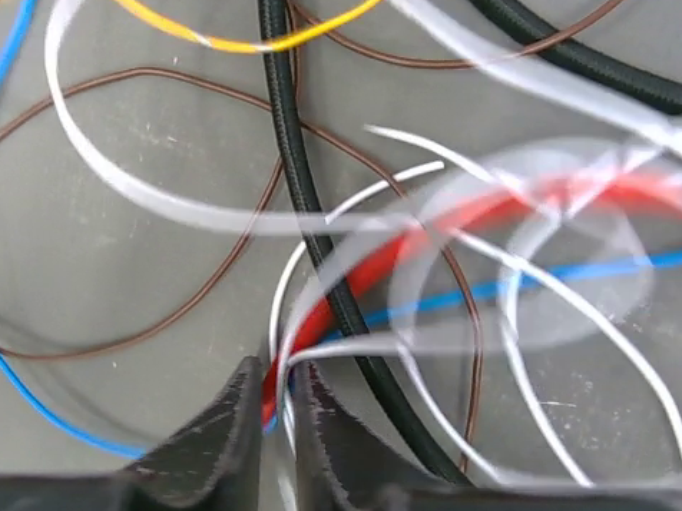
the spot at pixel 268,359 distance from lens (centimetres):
14.5
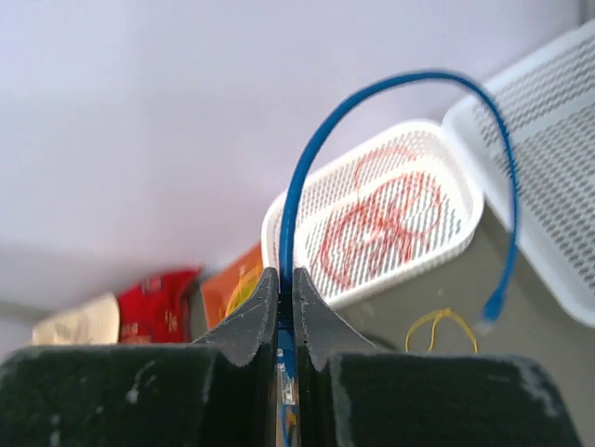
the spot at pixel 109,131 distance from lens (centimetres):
53.3
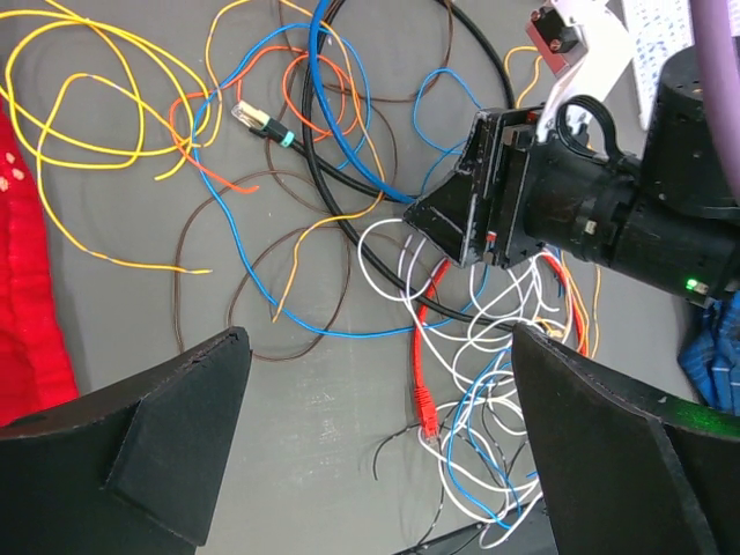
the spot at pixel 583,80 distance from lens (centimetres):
23.8
